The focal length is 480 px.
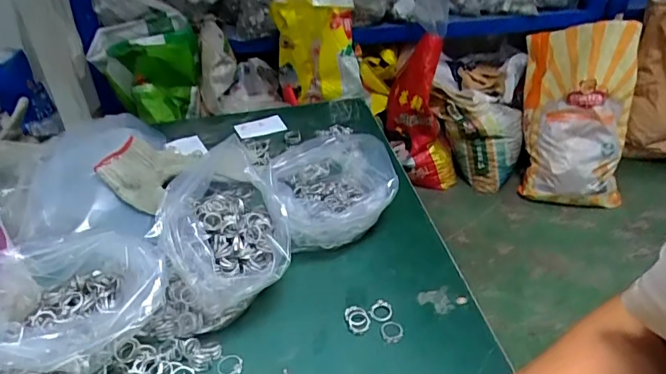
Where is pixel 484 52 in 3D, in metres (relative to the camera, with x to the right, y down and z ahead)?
(0.667, -0.593, 2.106)

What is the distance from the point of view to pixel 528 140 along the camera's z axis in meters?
1.792

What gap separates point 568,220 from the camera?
5.489 ft

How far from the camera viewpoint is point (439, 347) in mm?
421

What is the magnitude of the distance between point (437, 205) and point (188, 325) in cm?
147.5

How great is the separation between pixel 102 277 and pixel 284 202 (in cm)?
20.0

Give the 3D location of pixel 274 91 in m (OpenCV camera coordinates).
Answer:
(-0.226, -0.370, 1.847)

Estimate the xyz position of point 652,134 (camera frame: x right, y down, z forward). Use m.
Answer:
(1.271, -0.211, 1.906)

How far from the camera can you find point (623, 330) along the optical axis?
34.0 centimetres

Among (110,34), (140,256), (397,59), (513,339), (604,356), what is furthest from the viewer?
(397,59)

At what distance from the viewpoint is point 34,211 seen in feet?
1.811

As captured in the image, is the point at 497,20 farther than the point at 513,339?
Yes

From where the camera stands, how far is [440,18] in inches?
68.81

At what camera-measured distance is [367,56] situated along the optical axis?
182.9cm

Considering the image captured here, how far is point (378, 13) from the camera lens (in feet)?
5.856

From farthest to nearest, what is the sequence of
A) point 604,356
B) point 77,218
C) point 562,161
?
point 562,161
point 77,218
point 604,356

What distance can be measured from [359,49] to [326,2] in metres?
0.272

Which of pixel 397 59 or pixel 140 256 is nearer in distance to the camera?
pixel 140 256

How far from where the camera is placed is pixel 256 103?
1791 millimetres

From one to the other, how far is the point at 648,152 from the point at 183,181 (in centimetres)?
199.0

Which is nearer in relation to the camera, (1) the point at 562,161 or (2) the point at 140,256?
(2) the point at 140,256

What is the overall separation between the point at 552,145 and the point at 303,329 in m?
1.537

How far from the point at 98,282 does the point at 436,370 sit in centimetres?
33.8
